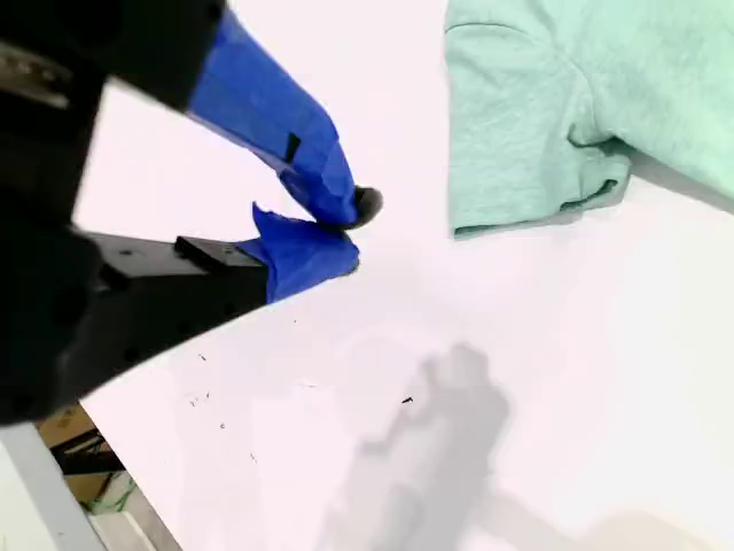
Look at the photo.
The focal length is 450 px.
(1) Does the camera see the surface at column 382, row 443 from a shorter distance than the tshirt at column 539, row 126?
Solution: nope
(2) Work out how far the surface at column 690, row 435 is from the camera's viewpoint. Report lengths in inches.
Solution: The depth is 5.2 in.
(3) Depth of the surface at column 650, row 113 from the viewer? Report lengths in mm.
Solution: 130 mm from the camera.
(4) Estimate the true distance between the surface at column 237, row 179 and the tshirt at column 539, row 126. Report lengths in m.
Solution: Straight line: 0.151 m.
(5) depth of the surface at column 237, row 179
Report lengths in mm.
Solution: Maybe 234 mm.
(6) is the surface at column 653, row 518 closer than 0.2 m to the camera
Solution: yep
